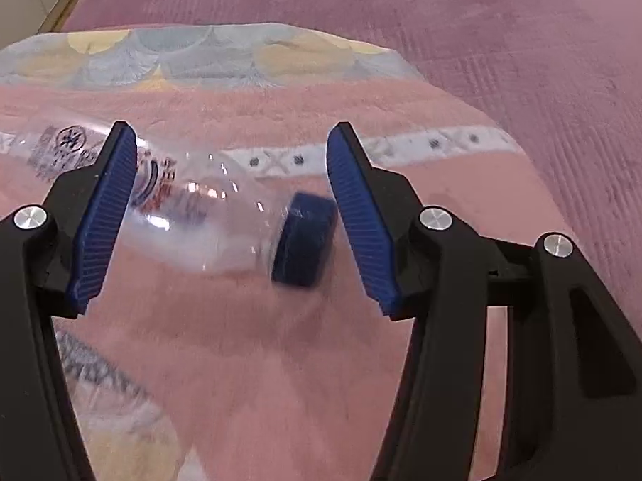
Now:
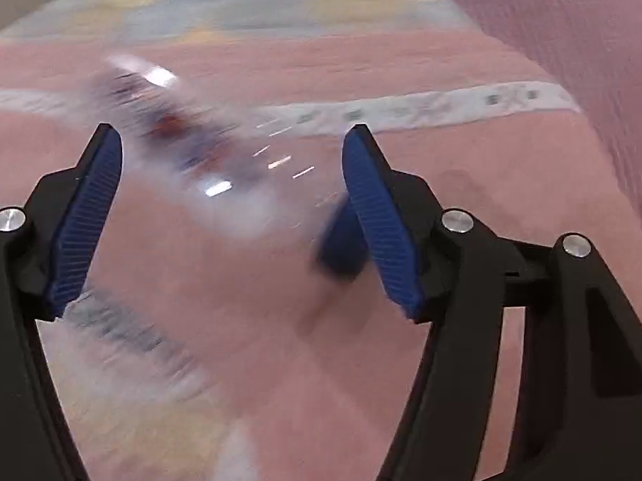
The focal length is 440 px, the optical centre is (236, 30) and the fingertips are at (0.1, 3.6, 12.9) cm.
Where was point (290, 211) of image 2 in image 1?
[244, 239]
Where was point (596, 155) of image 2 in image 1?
[541, 195]
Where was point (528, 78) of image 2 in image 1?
[470, 123]
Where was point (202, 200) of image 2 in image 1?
[155, 235]
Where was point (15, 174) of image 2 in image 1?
out of view
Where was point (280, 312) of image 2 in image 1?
[234, 342]
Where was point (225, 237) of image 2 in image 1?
[177, 270]
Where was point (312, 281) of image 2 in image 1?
[265, 311]
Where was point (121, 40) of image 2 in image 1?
[76, 84]
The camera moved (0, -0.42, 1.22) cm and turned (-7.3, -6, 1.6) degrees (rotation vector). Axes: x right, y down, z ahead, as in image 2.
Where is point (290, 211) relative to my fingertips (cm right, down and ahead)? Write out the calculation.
Match in image 1: (244, 239)
Lens distortion: too large to triangulate
Depth by eye ≈ 18.1 cm
Right of the camera ≈ 2.3 cm
Down from the camera ≈ 8.0 cm
Offset = (right, down, depth) − fingertips = (2.3, 8.0, 18.1) − (0.1, 3.6, 12.9) = (2.2, 4.4, 5.2) cm
Between the fingers? no
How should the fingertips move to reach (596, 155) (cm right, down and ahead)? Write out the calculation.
Match in image 1: (541, 195)
Lens distortion: too large to triangulate
Depth by eye ≈ 14.4 cm
Right of the camera ≈ 16.4 cm
Down from the camera ≈ 5.8 cm
Offset = (right, down, depth) − fingertips = (16.4, 5.8, 14.4) − (0.1, 3.6, 12.9) = (16.3, 2.2, 1.5) cm
Between the fingers? no
